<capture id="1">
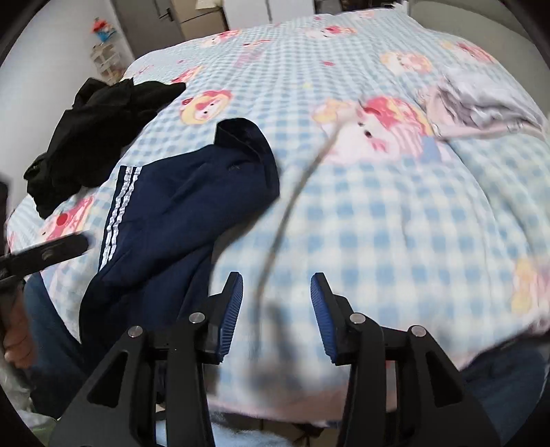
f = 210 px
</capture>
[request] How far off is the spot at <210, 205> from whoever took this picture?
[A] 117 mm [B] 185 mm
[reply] B
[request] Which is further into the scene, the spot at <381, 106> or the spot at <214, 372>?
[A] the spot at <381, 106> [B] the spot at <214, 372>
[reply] A
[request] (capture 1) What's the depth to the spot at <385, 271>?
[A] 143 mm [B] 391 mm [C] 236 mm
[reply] A
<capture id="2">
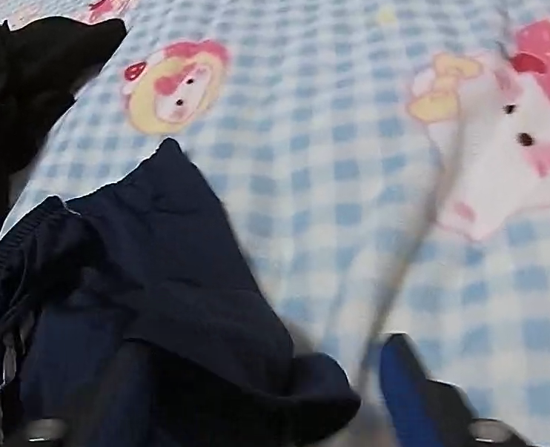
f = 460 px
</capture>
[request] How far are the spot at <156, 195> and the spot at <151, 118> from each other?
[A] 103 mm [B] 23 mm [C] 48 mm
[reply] A
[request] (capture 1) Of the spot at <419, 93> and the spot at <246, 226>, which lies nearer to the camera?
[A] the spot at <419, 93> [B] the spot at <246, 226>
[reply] B
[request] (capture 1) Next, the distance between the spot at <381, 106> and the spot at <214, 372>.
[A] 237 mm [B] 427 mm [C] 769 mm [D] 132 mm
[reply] B
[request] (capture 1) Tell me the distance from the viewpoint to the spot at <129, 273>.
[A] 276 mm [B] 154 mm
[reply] B
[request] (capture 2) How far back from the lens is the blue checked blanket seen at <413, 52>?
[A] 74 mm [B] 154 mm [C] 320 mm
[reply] C
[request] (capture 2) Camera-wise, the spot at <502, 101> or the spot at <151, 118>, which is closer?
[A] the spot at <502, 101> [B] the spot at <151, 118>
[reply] A
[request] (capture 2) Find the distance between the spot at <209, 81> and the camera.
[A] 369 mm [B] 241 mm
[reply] A
